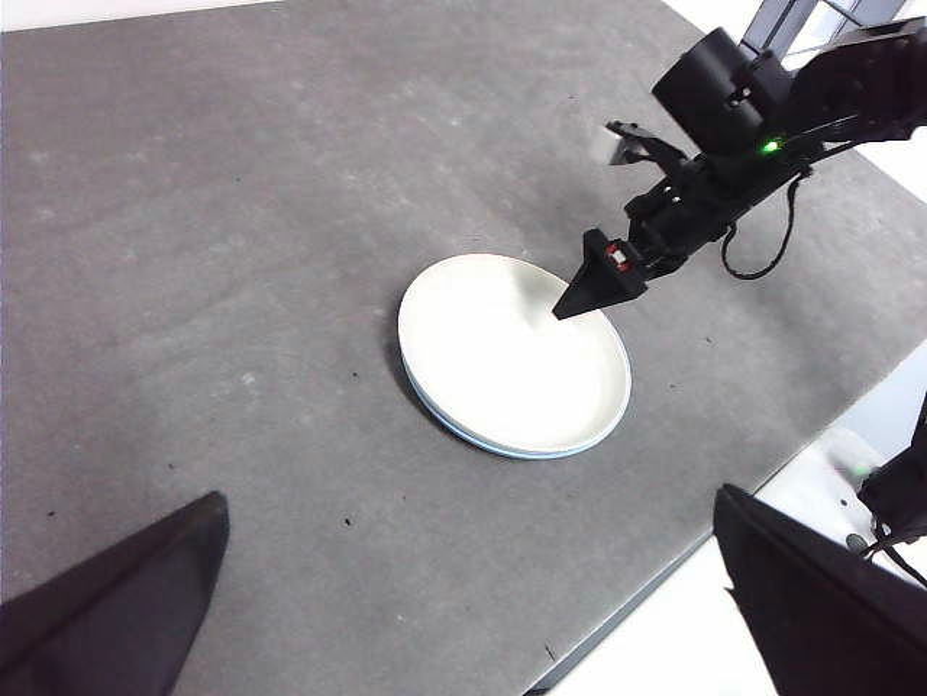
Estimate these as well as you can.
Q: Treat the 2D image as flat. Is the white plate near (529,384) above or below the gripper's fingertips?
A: Above
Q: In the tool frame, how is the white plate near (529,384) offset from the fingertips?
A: Right 4.5 centimetres, down 14.9 centimetres and forward 39.7 centimetres
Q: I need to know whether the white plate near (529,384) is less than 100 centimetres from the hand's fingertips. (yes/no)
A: Yes
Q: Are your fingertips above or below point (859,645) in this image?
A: Above
